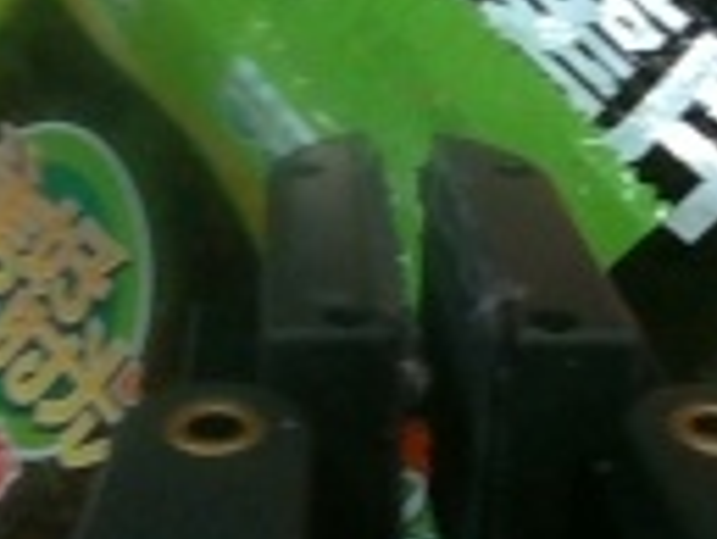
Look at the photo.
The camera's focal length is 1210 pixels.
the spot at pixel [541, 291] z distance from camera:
8.1 cm.
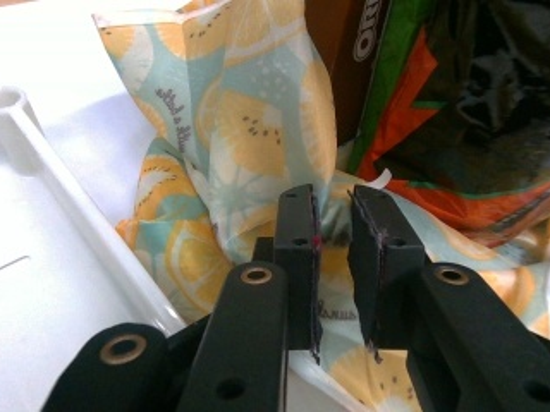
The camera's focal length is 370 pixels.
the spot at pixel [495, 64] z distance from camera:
11.0 cm.
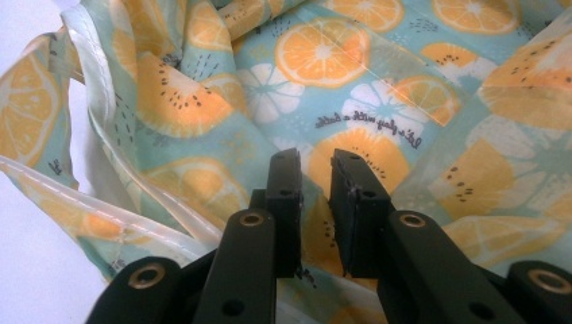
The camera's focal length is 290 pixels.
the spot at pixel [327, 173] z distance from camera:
13.2 cm.
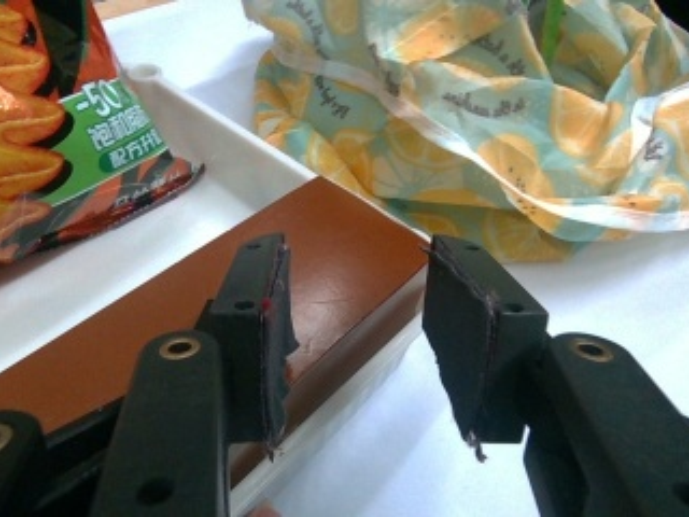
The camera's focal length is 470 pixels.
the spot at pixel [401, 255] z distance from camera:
13.5 cm.
